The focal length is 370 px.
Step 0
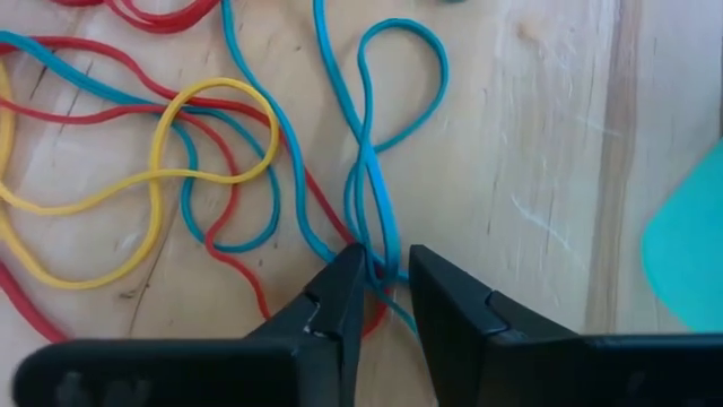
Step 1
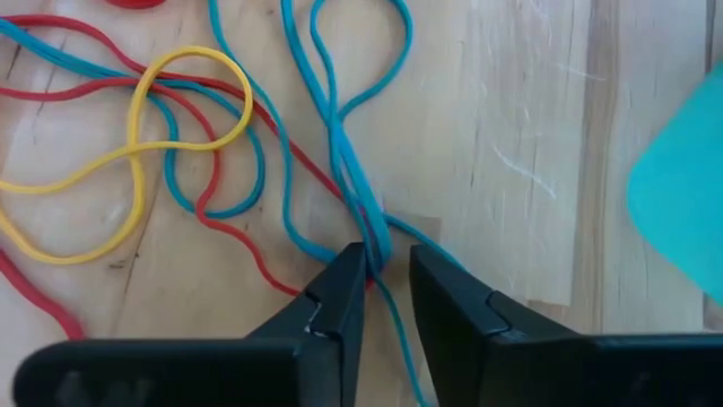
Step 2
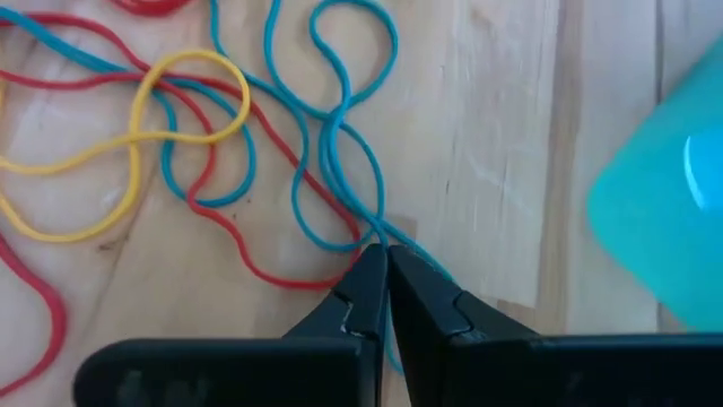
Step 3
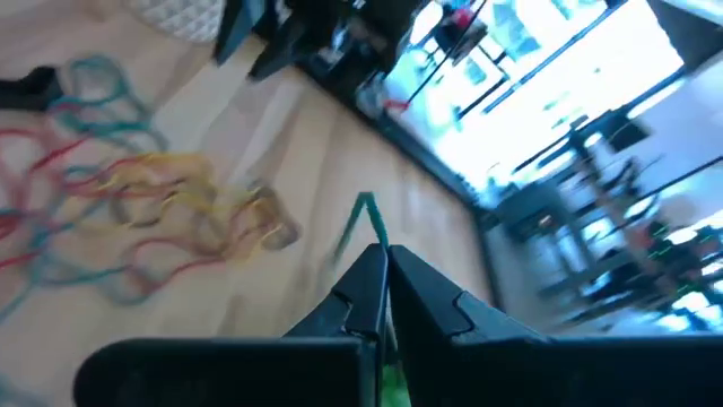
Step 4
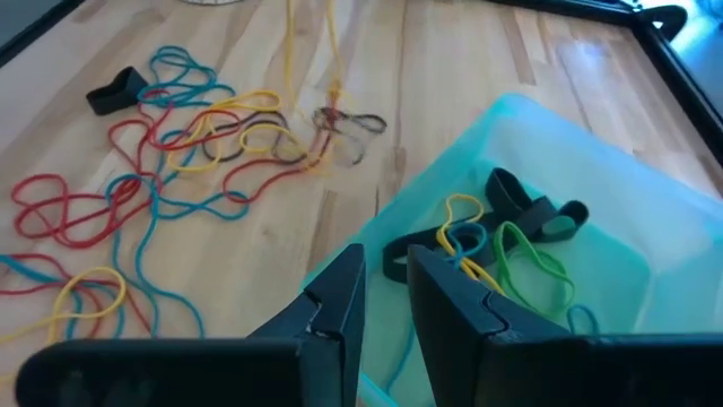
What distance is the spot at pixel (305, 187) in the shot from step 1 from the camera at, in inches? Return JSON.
{"estimate_in": 4.5}
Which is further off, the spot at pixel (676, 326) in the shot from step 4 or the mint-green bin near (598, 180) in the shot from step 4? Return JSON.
{"estimate": "mint-green bin near (598, 180) in the shot from step 4"}
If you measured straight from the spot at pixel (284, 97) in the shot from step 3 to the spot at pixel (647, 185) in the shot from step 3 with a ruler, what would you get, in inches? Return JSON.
{"estimate_in": 144.7}
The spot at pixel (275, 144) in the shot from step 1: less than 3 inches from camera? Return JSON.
{"estimate": false}
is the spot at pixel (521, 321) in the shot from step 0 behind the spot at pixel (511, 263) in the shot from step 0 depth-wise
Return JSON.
{"estimate": false}
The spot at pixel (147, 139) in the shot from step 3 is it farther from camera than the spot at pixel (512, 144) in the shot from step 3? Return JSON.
{"estimate": false}
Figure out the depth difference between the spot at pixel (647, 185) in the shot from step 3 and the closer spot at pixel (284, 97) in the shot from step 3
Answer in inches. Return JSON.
{"estimate_in": 103.1}
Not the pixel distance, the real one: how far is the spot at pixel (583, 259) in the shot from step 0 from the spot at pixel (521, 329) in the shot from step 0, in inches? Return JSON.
{"estimate_in": 2.9}
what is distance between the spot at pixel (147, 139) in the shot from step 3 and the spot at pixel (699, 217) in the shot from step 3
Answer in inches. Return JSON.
{"estimate_in": 148.0}
